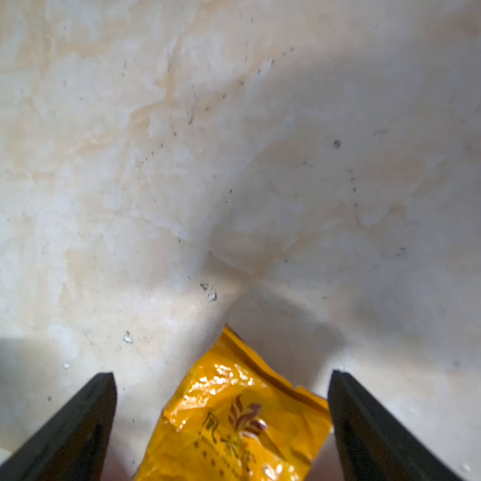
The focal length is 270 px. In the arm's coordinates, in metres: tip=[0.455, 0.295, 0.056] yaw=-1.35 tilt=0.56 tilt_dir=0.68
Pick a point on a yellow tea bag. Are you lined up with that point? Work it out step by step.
Yellow tea bag: pixel (238, 420)
Going straight down, the gripper lands at: (218, 371)
Gap right in the image ≈ 0.009 m
Gap up in the image ≈ -0.013 m
Image right, in the arm's axes = (cos(yaw), sin(yaw)) = (cos(-1.35), sin(-1.35)) = (0.219, -0.976)
Image up, in the arm's axes = (-sin(yaw), cos(yaw)) = (0.976, 0.219)
Move = gap right · image right + gap up · image up = 0.009 · (0.219, -0.976) + (-0.013) · (0.976, 0.219) = (-0.011, -0.012) m
Target = tip + move = (0.455, 0.295) + (-0.011, -0.012) = (0.444, 0.283) m
Length of the move = √((-0.011)² + (-0.012)²) = 0.016 m
Lined up (within 0.02 m)? 0.016 < 0.02, so yes
